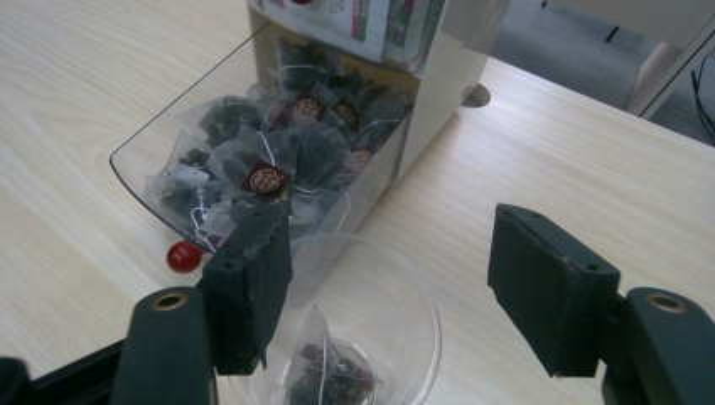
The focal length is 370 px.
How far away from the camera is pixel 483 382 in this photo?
20.1cm

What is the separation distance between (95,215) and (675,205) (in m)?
0.44

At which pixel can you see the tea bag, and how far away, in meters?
(326,375), 0.168 meters

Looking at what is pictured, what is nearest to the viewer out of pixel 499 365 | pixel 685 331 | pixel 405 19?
pixel 685 331

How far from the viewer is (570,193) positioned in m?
0.29

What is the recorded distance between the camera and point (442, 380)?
0.656 feet

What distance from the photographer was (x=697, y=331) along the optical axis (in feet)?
0.18

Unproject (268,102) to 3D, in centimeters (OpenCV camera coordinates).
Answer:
(-5.7, -6.5, 23.7)

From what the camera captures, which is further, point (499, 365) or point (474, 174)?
point (474, 174)

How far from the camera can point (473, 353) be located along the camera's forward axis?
210 millimetres

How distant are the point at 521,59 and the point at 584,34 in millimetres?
493

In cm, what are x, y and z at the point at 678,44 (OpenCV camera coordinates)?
(107.2, -52.5, 121.5)

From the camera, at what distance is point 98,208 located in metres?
0.24

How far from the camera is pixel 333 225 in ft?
0.64

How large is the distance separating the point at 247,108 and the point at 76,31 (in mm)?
281

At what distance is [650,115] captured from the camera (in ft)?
4.46

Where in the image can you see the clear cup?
(397, 296)

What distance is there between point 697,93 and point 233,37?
6.678ft

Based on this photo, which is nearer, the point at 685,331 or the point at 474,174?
the point at 685,331
